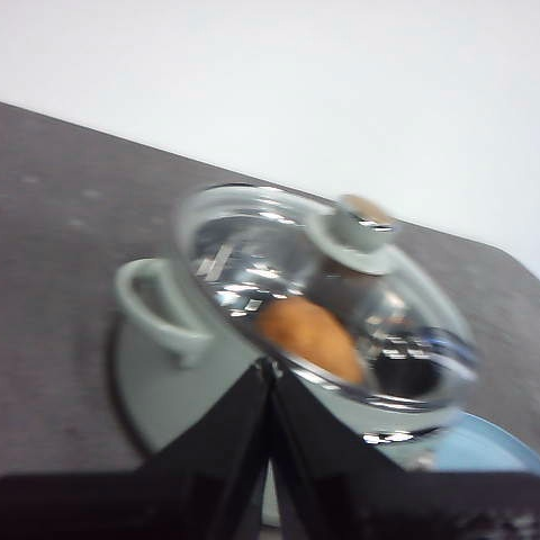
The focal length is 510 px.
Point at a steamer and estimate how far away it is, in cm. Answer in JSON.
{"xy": [171, 372], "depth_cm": 29.5}
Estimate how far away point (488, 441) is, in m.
0.51
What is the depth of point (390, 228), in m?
0.33
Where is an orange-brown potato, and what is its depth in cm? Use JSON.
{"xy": [311, 335], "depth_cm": 35.9}
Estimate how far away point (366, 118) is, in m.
0.88
